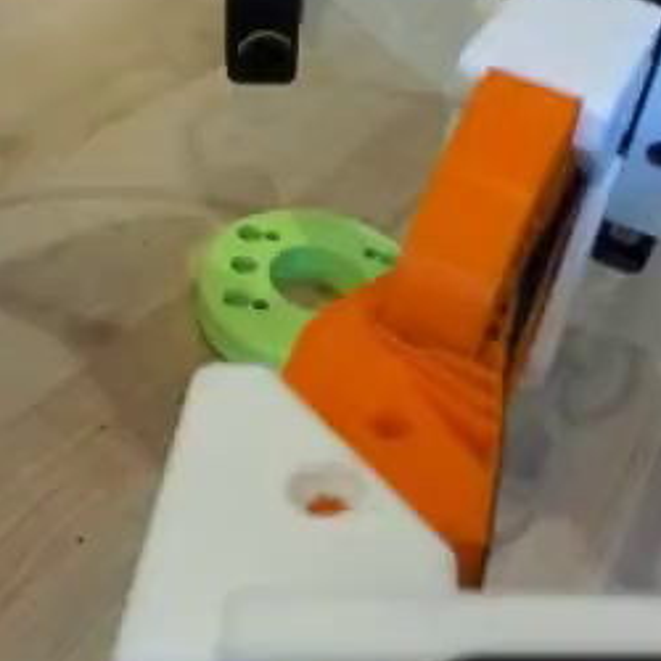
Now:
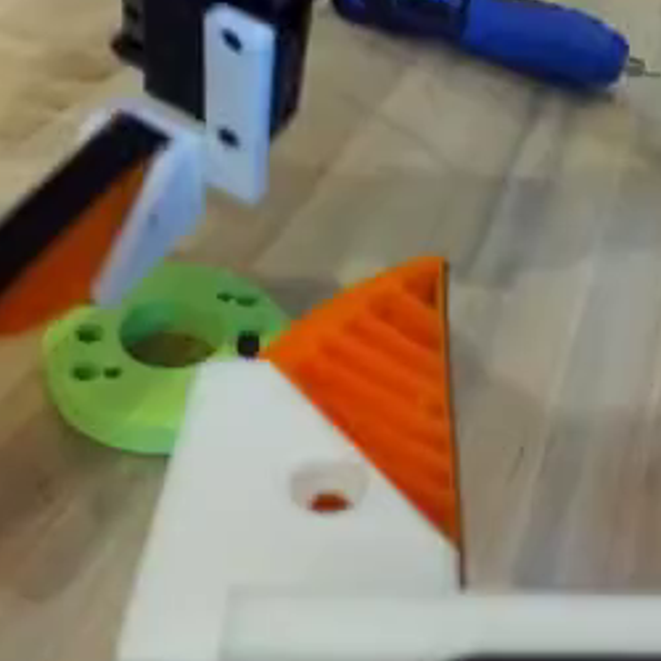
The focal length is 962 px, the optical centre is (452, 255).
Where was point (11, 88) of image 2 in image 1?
[191, 28]
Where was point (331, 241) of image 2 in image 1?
hidden
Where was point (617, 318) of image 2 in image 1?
out of view
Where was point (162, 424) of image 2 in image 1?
hidden
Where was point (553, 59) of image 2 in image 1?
out of view
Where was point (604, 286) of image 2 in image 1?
out of view
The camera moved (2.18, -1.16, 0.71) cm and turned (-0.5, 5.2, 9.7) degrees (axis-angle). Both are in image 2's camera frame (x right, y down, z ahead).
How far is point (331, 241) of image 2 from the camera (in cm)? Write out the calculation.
Same point in image 1: hidden, so can't triangulate
Depth ≈ 45.3 cm
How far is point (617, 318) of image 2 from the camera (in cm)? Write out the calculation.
Same point in image 1: out of view, so can't triangulate
Depth ≈ 44.8 cm
